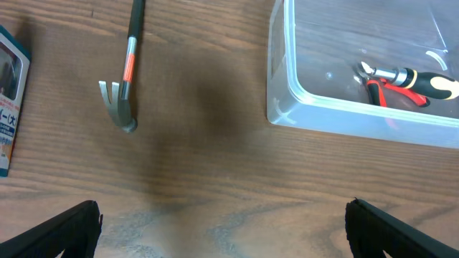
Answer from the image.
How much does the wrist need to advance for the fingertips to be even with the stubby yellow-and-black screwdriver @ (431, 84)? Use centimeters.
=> 21.3 cm
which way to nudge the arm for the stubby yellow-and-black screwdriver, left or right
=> right
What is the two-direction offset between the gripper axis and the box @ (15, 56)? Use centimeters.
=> 21.4 cm left, 3.6 cm up
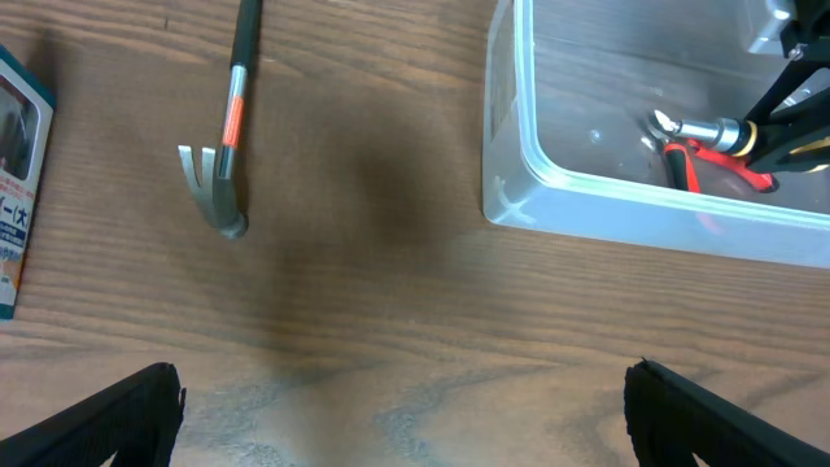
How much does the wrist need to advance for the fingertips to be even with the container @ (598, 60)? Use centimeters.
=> 29.1 cm
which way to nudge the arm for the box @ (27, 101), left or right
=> left
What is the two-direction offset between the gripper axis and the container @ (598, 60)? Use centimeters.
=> 14.4 cm right, 5.0 cm up
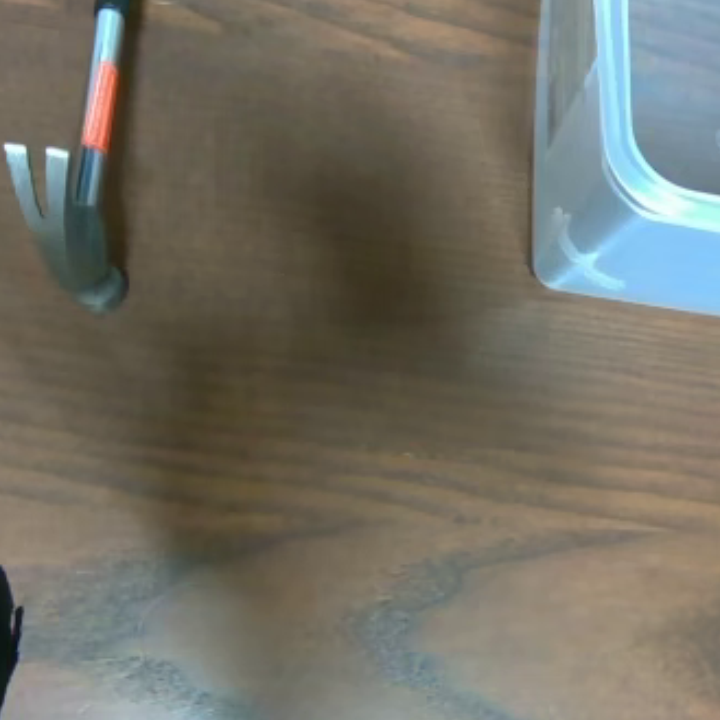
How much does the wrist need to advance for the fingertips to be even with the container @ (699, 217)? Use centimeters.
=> 10.3 cm
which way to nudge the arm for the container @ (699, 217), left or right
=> right
